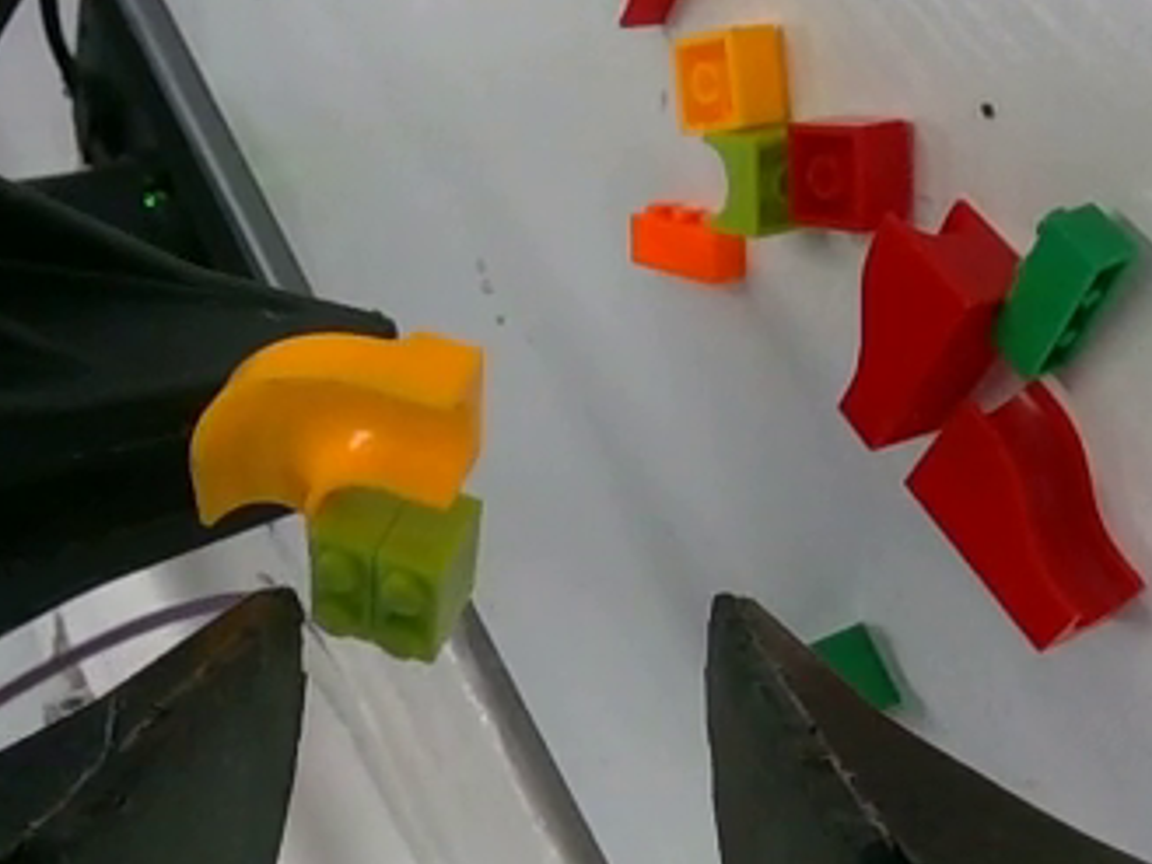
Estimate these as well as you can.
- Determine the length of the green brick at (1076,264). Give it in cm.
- Around 2.4 centimeters.
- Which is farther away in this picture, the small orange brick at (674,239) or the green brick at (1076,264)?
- The small orange brick.
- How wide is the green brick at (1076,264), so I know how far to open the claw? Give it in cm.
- Around 1.2 centimeters.
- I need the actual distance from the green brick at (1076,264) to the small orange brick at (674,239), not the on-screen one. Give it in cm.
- Around 8.9 centimeters.
